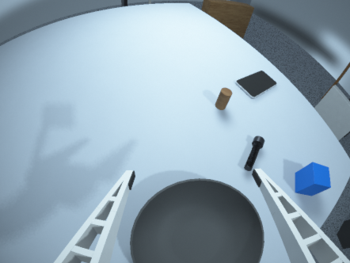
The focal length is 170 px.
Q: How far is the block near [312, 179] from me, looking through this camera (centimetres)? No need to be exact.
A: 24 cm.
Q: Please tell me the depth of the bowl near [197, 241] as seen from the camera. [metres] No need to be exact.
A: 0.22 m.
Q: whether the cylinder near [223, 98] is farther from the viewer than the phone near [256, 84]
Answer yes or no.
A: No.
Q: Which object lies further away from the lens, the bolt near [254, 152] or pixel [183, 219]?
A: The bolt near [254, 152].
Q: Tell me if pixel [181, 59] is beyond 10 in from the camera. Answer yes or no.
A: Yes.
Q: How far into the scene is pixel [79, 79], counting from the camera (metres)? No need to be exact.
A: 0.38 m.
